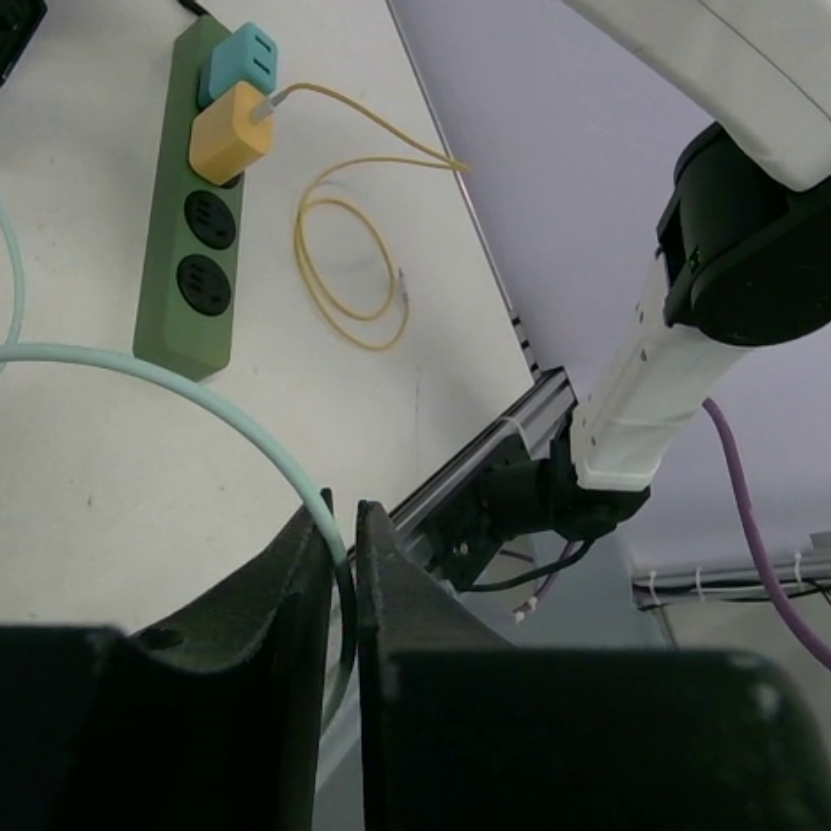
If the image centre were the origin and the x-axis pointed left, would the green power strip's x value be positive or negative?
positive

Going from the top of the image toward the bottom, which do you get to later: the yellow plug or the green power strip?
the green power strip

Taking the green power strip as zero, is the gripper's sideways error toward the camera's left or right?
right

